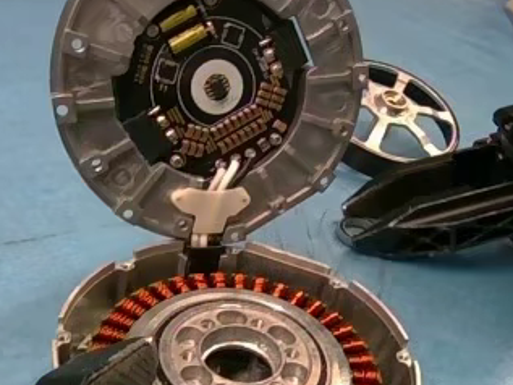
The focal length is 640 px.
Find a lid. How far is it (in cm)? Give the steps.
Location: (207, 62)
Edges: (66, 148), (348, 6)
Span in pixels = √((348 - 66)² + (148 - 6)²) = 316 px
Real span ≈ 8.3 cm
Distance = focal length × real span / span in pixels = 640 × 8.3 / 316 = 16.8 cm
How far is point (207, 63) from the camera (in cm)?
16.8
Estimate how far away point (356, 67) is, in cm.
17.9
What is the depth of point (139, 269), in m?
0.175
